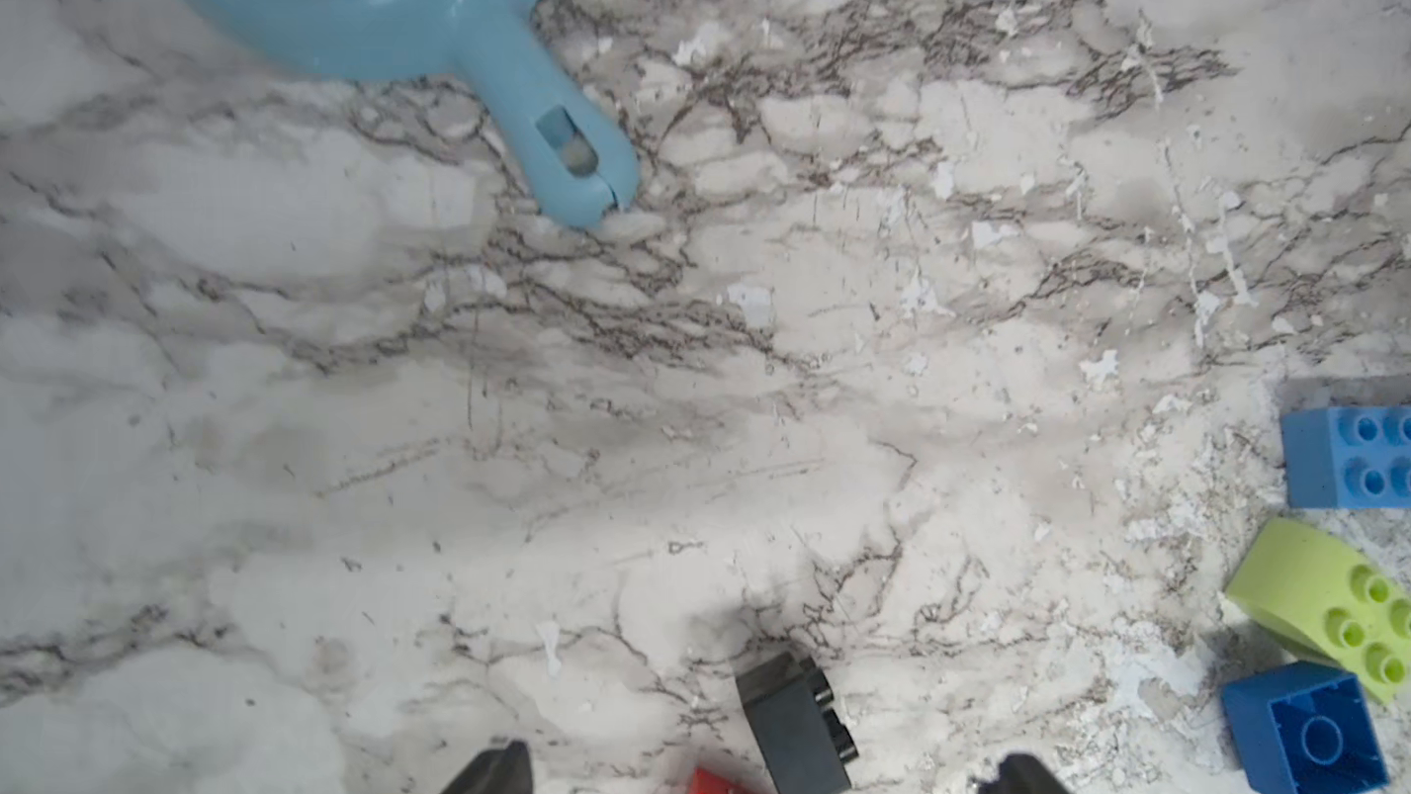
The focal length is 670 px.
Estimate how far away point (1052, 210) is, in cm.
24.5
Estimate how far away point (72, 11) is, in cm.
22.4
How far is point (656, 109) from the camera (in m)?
0.24
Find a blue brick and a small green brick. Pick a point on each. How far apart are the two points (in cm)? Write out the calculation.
Blue brick: pixel (1369, 457), depth: about 22.3 cm
Small green brick: pixel (1310, 589), depth: about 21.6 cm
Gap across the image: about 4.8 cm
Depth gap = 22.3 - 21.6 = 0.7 cm
Straight-line distance = sqrt(gap across the image^2 + depth gap^2) = sqrt(4.8^2 + 0.7^2) = 4.9 cm
